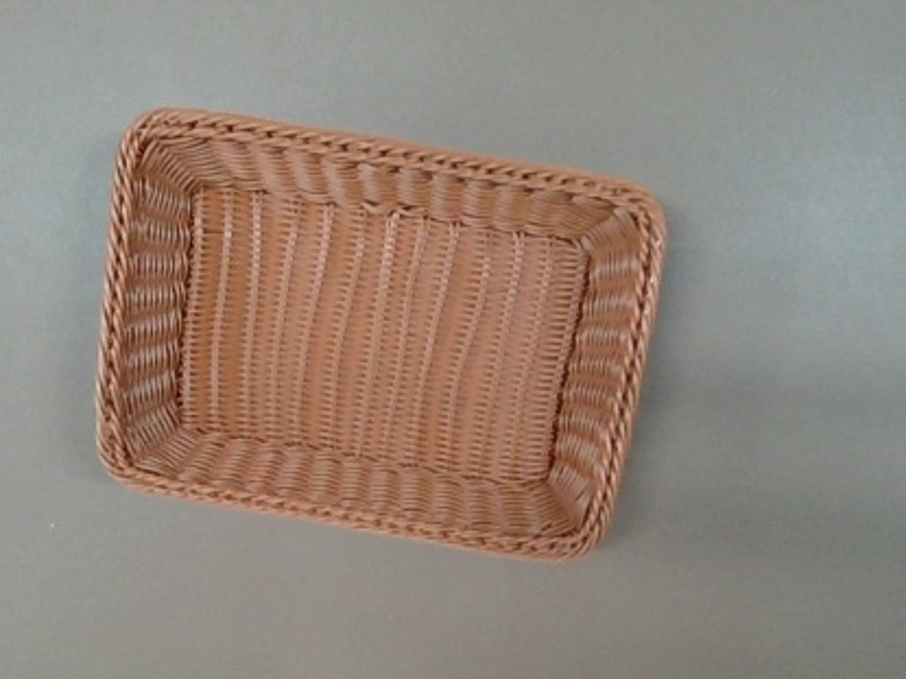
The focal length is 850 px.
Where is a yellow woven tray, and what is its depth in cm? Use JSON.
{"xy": [365, 330], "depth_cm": 59.2}
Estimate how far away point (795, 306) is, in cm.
57.8
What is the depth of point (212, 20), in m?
0.56
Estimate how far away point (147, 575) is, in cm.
64.0
